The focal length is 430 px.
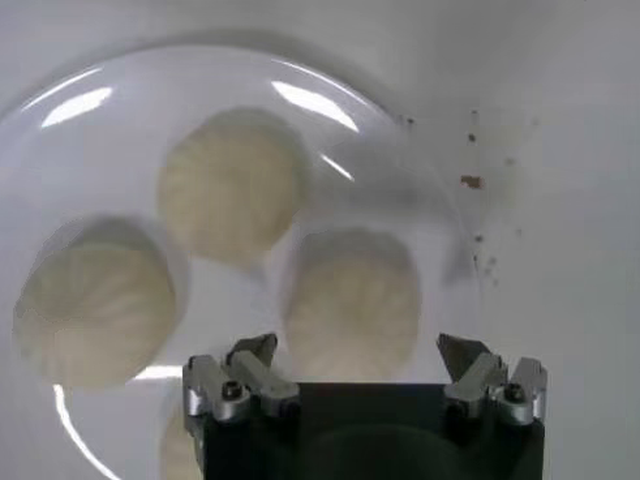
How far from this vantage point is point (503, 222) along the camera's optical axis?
0.906ft

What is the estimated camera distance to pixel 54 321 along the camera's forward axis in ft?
0.81

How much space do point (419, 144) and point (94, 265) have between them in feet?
0.68

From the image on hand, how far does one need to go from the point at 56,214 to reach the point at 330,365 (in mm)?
180

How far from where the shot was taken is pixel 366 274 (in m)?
0.27

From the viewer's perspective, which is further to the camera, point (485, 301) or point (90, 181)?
point (485, 301)

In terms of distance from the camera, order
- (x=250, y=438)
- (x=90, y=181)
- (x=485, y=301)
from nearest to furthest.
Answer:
(x=250, y=438) < (x=90, y=181) < (x=485, y=301)

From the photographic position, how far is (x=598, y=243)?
0.28 m

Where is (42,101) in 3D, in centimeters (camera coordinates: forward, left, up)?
(23.3, 14.8, 7.4)

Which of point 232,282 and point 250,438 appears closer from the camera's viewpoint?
point 250,438

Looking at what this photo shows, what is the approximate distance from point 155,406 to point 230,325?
0.06 meters

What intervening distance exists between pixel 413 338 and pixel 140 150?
7.82 inches

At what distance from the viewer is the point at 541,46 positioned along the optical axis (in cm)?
27.9

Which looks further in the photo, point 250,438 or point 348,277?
point 348,277

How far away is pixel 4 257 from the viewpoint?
0.24 meters

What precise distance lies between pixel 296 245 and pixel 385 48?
5.39 inches

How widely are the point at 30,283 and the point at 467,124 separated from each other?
27.8 centimetres

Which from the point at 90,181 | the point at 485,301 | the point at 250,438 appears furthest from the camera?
the point at 485,301

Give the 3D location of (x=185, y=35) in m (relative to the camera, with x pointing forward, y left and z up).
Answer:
(0.259, 0.080, 0.122)

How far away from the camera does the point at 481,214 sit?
275mm

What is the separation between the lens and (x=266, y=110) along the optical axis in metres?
0.25

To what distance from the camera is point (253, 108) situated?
251mm

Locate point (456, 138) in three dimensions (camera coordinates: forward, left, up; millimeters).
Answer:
(274, -89, 66)
